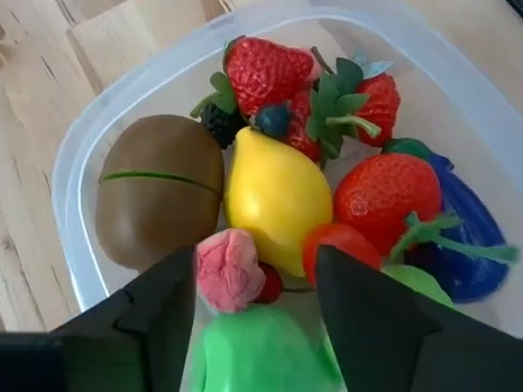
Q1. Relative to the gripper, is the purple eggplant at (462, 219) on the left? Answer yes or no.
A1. no

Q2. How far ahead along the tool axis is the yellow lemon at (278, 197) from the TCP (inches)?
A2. about 1.0 inches

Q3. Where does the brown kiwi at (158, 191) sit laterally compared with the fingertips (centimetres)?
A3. left: 3.6 centimetres

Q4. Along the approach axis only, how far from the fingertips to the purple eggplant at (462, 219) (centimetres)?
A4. about 2.7 centimetres

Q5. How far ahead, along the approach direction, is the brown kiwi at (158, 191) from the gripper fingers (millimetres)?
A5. about 26 millimetres

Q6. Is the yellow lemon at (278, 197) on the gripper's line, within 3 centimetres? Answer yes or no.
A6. yes

